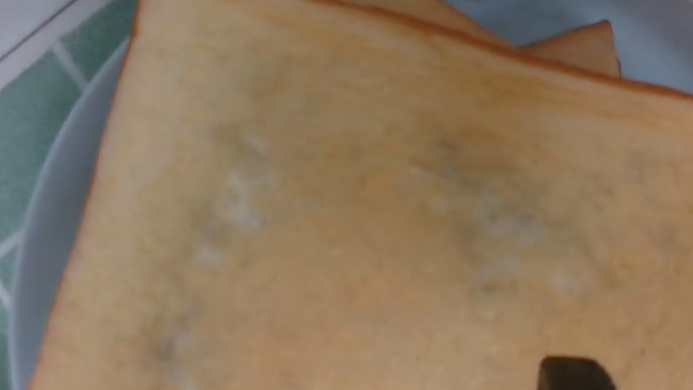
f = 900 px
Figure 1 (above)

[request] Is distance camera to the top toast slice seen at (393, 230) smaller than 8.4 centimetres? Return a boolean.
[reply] False
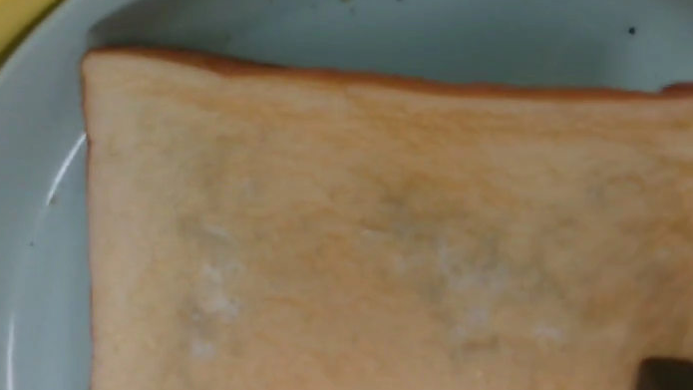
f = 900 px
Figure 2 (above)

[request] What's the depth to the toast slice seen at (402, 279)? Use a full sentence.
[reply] Looking through the camera, the toast slice seen at (402, 279) is about 11.9 centimetres away.
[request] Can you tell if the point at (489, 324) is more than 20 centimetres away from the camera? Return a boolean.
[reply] False
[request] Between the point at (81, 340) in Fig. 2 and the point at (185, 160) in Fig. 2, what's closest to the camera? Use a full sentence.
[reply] Looking at the point at (81, 340) in Fig. 2 and the point at (185, 160) in Fig. 2, what sits nearer the lens is the point at (185, 160) in Fig. 2.
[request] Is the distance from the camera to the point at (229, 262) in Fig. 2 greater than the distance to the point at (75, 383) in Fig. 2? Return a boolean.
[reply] False
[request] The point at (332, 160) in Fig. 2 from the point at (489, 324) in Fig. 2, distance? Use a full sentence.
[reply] The segment joining the point at (332, 160) in Fig. 2 and the point at (489, 324) in Fig. 2 has a length of 3.0 centimetres.
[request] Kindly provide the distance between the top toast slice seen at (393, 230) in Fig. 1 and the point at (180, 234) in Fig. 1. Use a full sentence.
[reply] Going straight from the top toast slice seen at (393, 230) in Fig. 1 to the point at (180, 234) in Fig. 1 covers 3.9 centimetres.
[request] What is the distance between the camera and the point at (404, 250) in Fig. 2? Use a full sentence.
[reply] The photo places the point at (404, 250) in Fig. 2 at a depth of 11.8 centimetres.
